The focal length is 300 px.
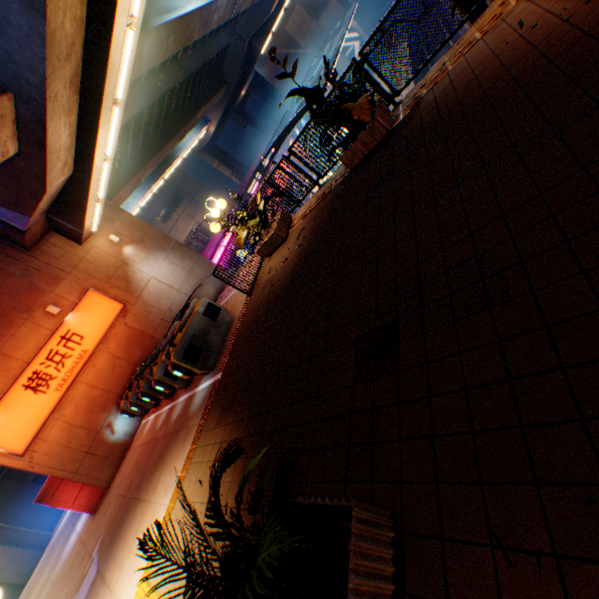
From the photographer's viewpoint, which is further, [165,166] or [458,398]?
[165,166]

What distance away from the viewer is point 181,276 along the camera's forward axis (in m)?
17.0

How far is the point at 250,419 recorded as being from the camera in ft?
15.2

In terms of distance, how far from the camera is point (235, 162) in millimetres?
45281

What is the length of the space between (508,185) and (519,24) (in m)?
3.03

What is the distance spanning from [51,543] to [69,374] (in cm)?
1453

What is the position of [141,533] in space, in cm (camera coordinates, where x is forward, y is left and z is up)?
(608, 320, -474)

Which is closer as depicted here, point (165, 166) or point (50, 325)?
point (50, 325)

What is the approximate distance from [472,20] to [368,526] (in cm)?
912

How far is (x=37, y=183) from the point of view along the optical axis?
1009cm

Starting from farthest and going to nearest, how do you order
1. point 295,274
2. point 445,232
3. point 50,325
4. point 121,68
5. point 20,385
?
point 50,325 > point 20,385 > point 121,68 > point 295,274 > point 445,232

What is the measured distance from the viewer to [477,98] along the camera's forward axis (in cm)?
390

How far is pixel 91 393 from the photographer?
12391mm

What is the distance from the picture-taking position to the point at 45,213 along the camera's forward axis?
1301cm

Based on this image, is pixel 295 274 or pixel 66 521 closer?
pixel 295 274

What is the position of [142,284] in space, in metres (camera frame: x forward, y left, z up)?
(15.57, 8.15, 0.80)

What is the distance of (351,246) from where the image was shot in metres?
4.77

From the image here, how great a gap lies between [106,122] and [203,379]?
9.02 meters

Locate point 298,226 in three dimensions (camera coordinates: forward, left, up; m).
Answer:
(8.00, 0.04, 1.94)

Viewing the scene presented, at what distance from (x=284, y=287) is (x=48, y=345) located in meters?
11.5

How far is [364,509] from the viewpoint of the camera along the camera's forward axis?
1.88 m

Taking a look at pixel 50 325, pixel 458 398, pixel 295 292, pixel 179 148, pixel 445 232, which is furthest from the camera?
pixel 179 148

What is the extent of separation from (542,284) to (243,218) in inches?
276
